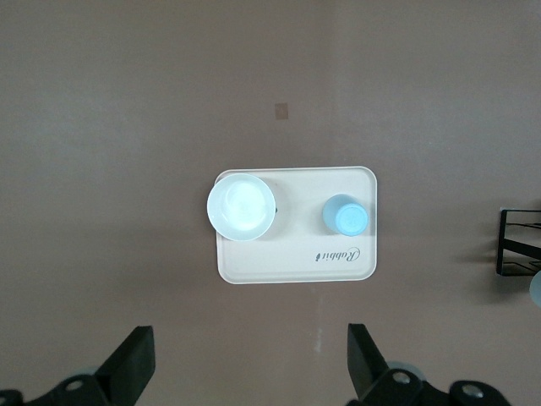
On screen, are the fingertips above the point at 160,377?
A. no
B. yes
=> B
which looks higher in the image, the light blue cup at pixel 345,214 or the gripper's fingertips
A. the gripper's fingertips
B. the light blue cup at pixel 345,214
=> B
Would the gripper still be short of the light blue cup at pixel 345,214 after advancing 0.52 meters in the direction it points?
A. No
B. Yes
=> A
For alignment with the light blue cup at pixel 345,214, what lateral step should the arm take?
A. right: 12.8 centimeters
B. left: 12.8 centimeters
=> A
